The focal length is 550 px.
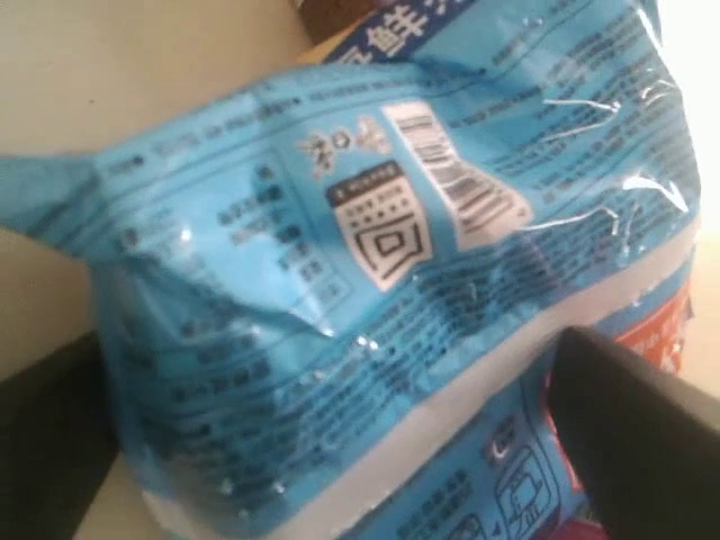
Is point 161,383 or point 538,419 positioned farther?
point 538,419

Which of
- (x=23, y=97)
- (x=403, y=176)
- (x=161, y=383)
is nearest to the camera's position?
(x=161, y=383)

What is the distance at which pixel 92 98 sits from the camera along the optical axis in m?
0.14

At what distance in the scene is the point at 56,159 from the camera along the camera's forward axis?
0.07 meters

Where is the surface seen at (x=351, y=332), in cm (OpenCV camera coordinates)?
(-0.1, 1.4, 9.1)

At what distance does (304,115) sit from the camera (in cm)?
9.5

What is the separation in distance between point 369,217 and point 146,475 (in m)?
0.06

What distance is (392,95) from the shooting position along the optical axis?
11.0 cm

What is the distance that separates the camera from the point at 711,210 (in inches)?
10.68

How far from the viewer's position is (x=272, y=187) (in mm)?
88

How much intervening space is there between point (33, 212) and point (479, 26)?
9.1 centimetres

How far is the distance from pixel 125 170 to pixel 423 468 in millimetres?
73

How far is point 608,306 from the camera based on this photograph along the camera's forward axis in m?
0.12

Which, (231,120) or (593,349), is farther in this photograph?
(593,349)

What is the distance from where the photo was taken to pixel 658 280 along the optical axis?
0.13 meters

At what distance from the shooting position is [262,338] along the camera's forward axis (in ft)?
0.27

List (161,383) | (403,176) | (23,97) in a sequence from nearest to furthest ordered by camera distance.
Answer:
1. (161,383)
2. (403,176)
3. (23,97)

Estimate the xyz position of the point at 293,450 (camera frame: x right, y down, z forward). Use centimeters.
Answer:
(-1.0, 3.2, 8.6)

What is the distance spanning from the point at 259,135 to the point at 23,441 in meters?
0.06

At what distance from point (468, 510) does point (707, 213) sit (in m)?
0.23

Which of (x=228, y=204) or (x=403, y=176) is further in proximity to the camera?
(x=403, y=176)

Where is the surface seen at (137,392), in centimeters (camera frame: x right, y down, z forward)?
(-3.4, 2.3, 8.5)
